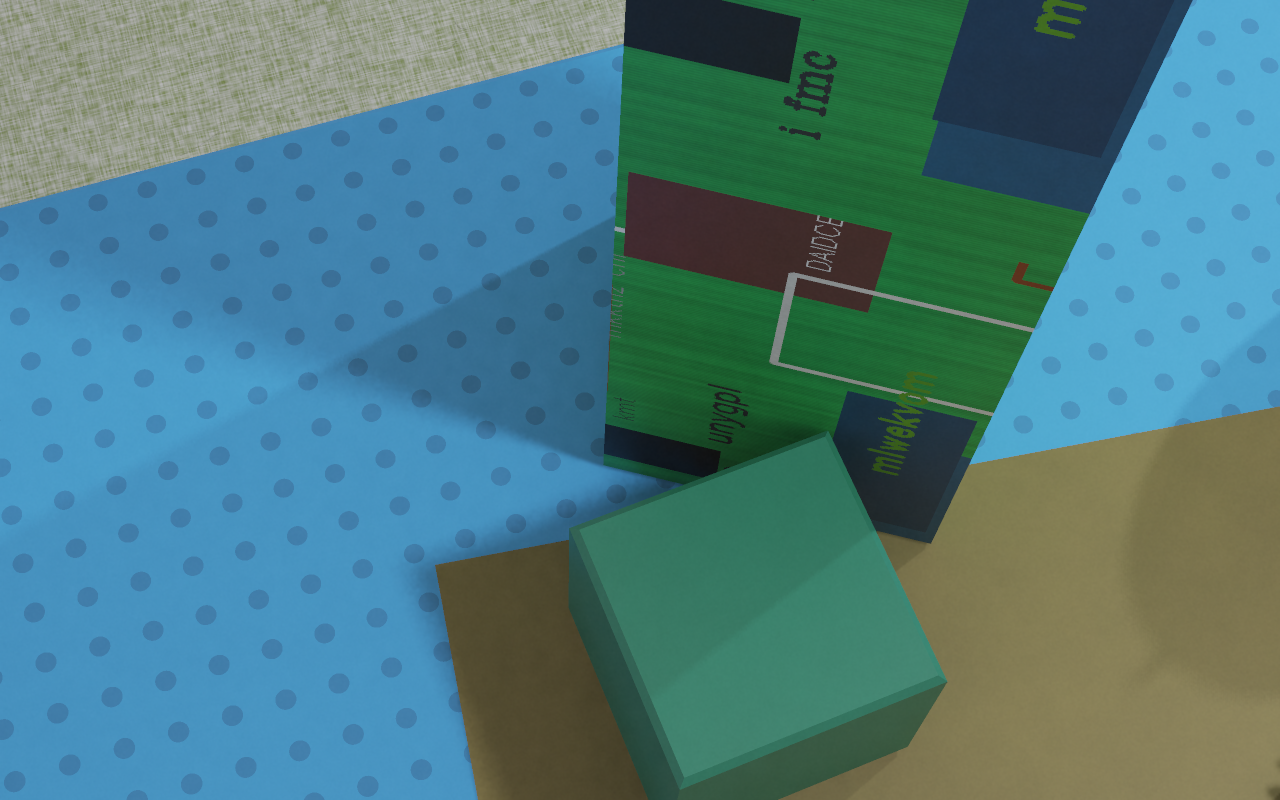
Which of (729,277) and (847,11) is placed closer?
(847,11)

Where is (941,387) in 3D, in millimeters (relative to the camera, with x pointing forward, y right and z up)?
(385, 53, 2)

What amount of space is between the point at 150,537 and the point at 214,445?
0.024 meters

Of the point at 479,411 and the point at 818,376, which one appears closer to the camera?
the point at 818,376

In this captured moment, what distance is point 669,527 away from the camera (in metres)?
0.401

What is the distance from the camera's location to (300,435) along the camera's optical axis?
462mm

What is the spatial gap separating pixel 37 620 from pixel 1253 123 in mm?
288

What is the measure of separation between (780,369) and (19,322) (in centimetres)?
17.5

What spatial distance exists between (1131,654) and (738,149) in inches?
6.88

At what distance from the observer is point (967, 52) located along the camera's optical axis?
0.947 feet

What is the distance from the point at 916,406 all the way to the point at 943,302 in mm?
43

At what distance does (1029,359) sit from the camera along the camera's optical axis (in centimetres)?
47.4

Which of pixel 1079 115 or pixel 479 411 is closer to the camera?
pixel 1079 115

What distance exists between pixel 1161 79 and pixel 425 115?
168 millimetres

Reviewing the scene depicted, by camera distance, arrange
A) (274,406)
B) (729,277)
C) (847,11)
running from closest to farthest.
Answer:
(847,11), (729,277), (274,406)

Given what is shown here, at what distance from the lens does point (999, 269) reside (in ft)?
1.118

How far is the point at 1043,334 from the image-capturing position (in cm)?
47.7

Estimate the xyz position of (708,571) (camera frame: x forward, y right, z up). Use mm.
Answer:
(398, 12, -31)

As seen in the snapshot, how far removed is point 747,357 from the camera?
393 mm

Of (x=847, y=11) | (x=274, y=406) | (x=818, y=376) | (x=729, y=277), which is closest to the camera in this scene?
(x=847, y=11)

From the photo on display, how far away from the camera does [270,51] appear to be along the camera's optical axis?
1325 millimetres

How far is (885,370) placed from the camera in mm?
384

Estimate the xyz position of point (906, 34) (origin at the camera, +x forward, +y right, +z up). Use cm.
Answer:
(28.8, 3.5, 4.8)
